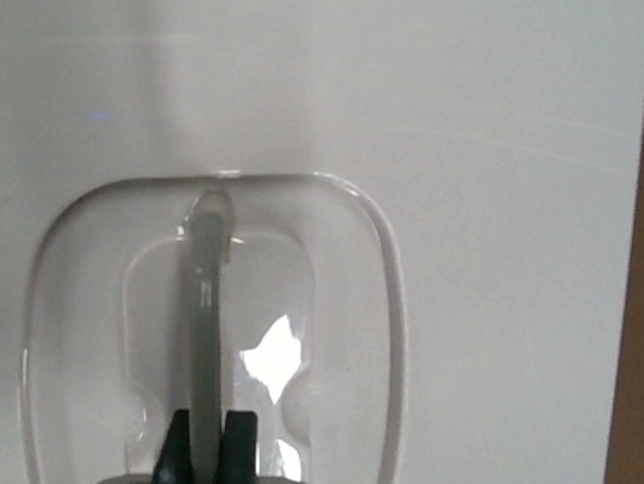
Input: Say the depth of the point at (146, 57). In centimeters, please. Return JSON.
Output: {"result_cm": 15.4}
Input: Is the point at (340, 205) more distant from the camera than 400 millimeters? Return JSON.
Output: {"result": false}
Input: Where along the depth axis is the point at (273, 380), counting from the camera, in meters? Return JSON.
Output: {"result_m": 0.179}
